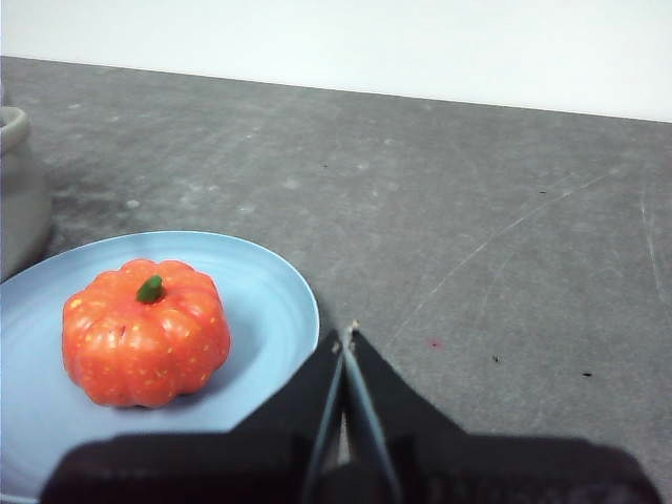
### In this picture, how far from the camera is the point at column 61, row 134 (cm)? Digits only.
54.8

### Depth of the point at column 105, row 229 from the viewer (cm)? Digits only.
38.8

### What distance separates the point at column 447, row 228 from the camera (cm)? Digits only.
41.0

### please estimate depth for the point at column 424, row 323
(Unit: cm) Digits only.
31.1

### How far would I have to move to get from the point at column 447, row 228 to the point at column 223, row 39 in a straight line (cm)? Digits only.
53.9

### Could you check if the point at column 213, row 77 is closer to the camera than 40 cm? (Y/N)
N.

